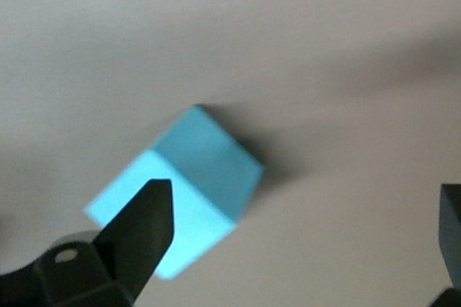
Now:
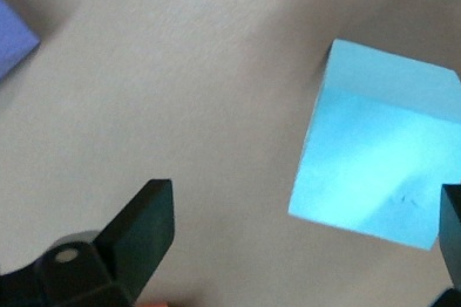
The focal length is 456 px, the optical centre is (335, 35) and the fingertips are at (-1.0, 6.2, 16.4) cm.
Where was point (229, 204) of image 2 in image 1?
[58, 169]
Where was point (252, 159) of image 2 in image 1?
[87, 149]
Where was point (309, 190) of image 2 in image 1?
[111, 204]
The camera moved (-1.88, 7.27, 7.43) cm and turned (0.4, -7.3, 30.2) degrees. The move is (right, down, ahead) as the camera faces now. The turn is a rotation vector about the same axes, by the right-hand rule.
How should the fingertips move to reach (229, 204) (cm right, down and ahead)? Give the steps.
In image 1: (58, 169)
Lens distortion: small
With the camera's turn undone = (58, 169) rotated by (-0.4, 7.3, -30.2) degrees = (227, 266)
Parallax in y = 266 - 204 = 62 px
Pixels from centre = 266 - 35 = 231 px
Depth = (focal length × move down - pixels from centre × move ahead) / parallax = (456 × 7.27 - 231 × 7.43) / 62 = (3315.12 - 1716.33) / 62 = 1598.79 / 62 = 25.8 cm
Right of the camera = (x - centre x) × depth / focal length = (229 - 335) × 25.8 / 456 = -6.0 cm
Down from the camera = (y - centre y) × depth / focal length = (204 - 35) × 25.8 / 456 = 9.6 cm
From the fingertips = (right, down, depth) - fingertips = (-6.0, 9.6, 25.8) - (-1.0, 6.2, 16.4) = (-5.0, 3.4, 9.4) cm
Is that point where the fingertips would close? no
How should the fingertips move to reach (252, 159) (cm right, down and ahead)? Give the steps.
In image 1: (87, 149)
Lens distortion: small
With the camera's turn undone = (87, 149) rotated by (-0.4, 7.3, -30.2) degrees = (240, 237)
Parallax in y = 237 - 159 = 78 px
Pixels from centre = 237 - 35 = 202 px
Depth = (focal length × move down - pixels from centre × move ahead) / parallax = (456 × 7.27 - 202 × 7.43) / 78 = (3315.12 - 1500.86) / 78 = 1814.26 / 78 = 23.3 cm
Right of the camera = (x - centre x) × depth / focal length = (252 - 335) × 23.3 / 456 = -4.2 cm
Down from the camera = (y - centre y) × depth / focal length = (159 - 35) × 23.3 / 456 = 6.3 cm
From the fingertips = (right, down, depth) - fingertips = (-4.2, 6.3, 23.3) - (-1.0, 6.2, 16.4) = (-3.2, 0.1, 6.9) cm
Is that point where the fingertips would close? no
